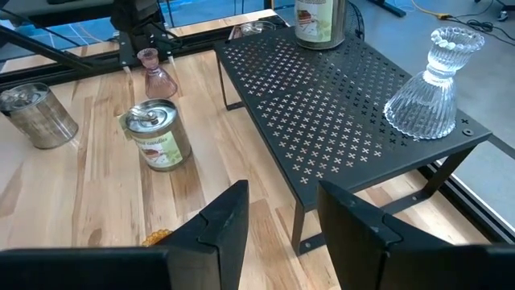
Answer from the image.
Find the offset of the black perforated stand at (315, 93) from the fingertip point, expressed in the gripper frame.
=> 5.4 cm right, 0.2 cm up and 22.3 cm forward.
